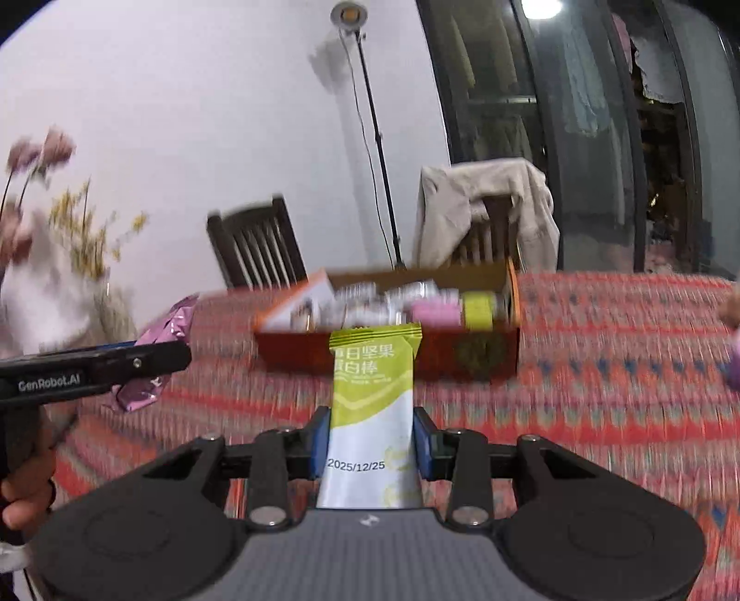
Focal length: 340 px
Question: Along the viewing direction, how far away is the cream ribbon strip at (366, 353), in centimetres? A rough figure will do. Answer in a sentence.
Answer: I can't tell, because I don't see any cream ribbon strip.

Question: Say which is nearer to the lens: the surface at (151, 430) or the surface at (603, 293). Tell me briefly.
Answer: Looks like the surface at (151, 430).

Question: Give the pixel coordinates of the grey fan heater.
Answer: I can't spot any grey fan heater.

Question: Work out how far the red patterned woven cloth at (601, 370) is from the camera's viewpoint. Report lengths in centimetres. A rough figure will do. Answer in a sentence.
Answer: It's roughly 31 centimetres from the lens.

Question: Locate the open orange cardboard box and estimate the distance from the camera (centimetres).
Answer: (448, 356), 34 centimetres

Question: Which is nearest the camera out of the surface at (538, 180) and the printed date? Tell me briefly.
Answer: Looks like the printed date.

